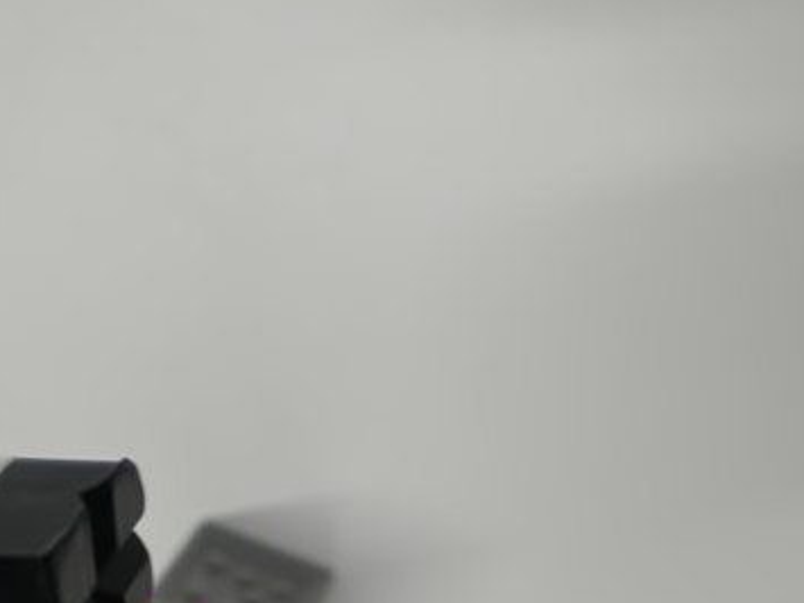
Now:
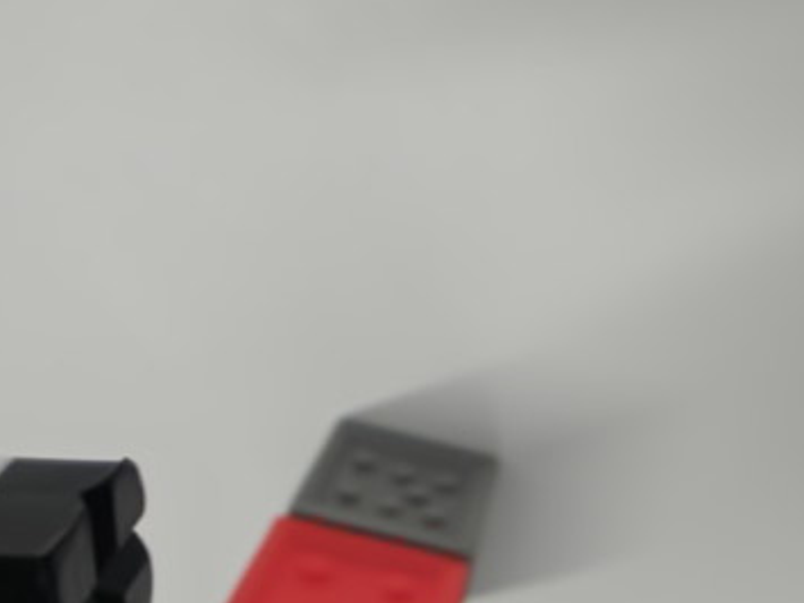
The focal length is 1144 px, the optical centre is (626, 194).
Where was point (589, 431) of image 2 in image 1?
[413, 558]
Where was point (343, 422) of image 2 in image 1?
[204, 524]
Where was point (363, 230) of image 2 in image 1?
[244, 367]
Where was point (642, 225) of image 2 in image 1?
[478, 393]
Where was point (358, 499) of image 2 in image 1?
[202, 599]
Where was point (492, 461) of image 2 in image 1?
[327, 573]
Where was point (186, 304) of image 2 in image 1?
[85, 408]
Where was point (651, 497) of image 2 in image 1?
out of view
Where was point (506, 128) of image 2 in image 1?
[375, 300]
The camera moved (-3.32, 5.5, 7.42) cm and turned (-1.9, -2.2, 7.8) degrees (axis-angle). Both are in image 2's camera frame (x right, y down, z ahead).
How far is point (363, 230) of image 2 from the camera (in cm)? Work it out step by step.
Match in image 1: (244, 367)
Lens distortion: small
Without the rotation = (244, 367) rotated by (1.9, 2.2, -7.8) degrees = (318, 373)
Parallax in y = 373 − 230 = 143 px
Pixels from centre = 373 − 194 = 179 px
Depth = (focal length × move down − pixels from centre × move ahead) ÷ parallax = (1144 × 5.5 − 179 × 7.42) ÷ 143 = (6292 − 1328.18) ÷ 143 = 4963.82 ÷ 143 = 34.7 cm
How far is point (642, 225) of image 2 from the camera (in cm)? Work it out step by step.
Match in image 1: (478, 393)
Lens distortion: small
Without the rotation = (478, 393) rotated by (1.9, 2.2, -7.8) degrees = (549, 369)
Parallax in y = 369 − 225 = 144 px
Pixels from centre = 369 − 194 = 175 px
Depth = (focal length × move down − pixels from centre × move ahead) ÷ parallax = (1144 × 5.5 − 175 × 7.42) ÷ 144 = (6292 − 1298.5) ÷ 144 = 4993.5 ÷ 144 = 34.7 cm
